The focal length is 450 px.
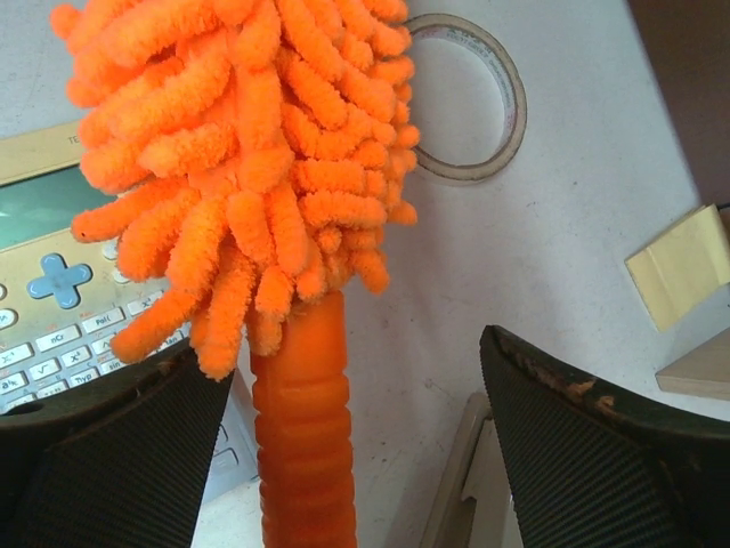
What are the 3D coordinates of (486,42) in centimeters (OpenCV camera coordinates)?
(7.0, -13.6, 25.8)

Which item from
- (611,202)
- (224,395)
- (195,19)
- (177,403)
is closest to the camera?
(195,19)

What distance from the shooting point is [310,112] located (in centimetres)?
9.6

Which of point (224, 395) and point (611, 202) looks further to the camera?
point (611, 202)

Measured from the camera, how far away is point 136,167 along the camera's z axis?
83 mm

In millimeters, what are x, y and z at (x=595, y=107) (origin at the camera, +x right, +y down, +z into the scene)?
(146, -108, 282)

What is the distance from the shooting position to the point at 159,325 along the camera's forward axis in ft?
0.270

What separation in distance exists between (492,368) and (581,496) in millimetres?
46

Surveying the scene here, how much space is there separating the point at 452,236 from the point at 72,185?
17.4 cm

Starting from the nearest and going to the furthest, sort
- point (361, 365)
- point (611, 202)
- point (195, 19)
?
point (195, 19) → point (361, 365) → point (611, 202)

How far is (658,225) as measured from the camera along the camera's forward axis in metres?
0.289

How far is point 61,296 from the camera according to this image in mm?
167

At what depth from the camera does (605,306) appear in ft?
0.881

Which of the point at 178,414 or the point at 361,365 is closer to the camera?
the point at 178,414

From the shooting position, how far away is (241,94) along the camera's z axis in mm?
84

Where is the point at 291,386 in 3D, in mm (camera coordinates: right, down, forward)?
(-17, 25, 106)

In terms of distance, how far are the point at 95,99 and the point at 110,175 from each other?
1.8cm

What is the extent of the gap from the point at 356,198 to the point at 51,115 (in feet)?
0.539

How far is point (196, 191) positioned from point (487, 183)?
0.195 meters

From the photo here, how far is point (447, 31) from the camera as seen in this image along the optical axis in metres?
0.252

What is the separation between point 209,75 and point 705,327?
1.100 ft

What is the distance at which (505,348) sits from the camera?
0.398ft

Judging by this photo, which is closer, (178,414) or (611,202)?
(178,414)
